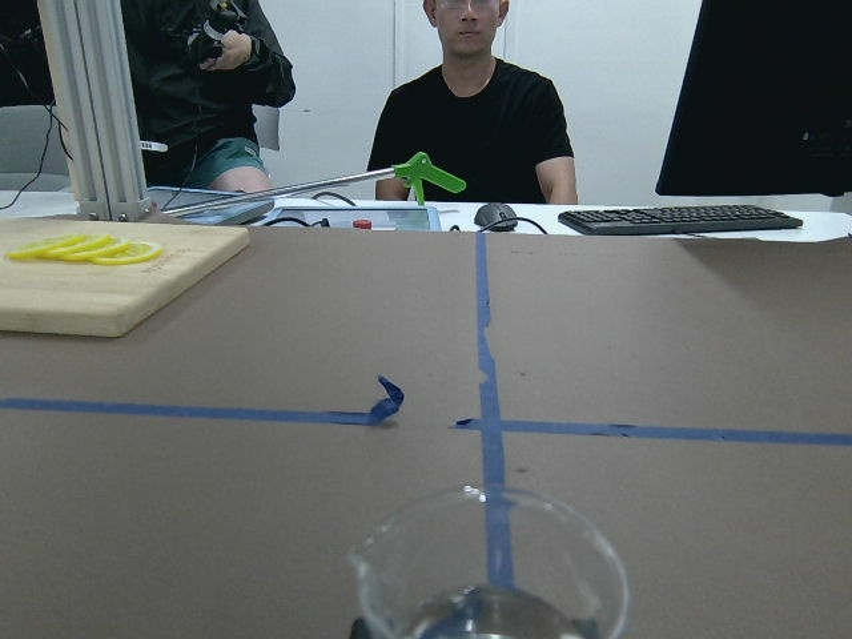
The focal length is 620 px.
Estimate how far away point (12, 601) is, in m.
0.205
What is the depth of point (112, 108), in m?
0.628
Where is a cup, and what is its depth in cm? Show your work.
Pixel: (493, 562)
Endpoints: (352, 562), (621, 562)
Apparent size = 621 - 352 = 269 px
Physical size ≈ 9.6 cm
Depth = focal length · physical size / apparent size = 620 · 9.6 / 269 = 22.1 cm
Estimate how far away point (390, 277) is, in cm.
53.2
